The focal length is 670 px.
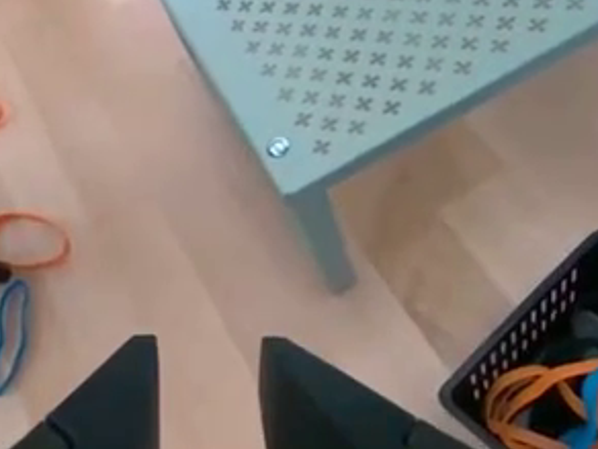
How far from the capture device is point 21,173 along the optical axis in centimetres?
47.4

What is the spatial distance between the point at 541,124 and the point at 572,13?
0.141 metres

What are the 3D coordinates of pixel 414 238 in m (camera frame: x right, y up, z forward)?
(0.064, -0.009, 0.409)

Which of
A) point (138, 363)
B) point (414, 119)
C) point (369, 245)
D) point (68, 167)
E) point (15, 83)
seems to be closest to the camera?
point (138, 363)

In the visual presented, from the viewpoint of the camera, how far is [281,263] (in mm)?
415

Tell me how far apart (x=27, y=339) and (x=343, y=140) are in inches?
10.32

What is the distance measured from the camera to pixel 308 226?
0.313 metres

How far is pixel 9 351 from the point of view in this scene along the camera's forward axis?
0.415 m

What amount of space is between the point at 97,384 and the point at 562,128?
39.2cm

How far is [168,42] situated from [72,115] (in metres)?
0.092

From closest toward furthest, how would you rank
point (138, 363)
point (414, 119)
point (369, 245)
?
point (138, 363), point (414, 119), point (369, 245)

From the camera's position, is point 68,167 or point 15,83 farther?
point 15,83

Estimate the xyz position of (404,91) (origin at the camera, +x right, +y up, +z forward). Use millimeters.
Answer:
(41, 55, 292)

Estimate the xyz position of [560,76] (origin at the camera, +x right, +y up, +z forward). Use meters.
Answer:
(0.150, 0.087, 0.438)

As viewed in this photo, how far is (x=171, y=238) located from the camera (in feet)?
1.421

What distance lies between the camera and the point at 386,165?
432mm

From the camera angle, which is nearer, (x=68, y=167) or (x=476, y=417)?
(x=476, y=417)

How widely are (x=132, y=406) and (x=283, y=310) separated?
0.329m

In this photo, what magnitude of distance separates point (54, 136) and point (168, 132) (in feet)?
0.306

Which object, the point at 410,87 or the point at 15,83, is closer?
the point at 410,87

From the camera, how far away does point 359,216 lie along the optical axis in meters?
0.420

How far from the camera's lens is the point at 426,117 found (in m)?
0.284

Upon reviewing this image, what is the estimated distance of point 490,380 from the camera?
1.138 ft
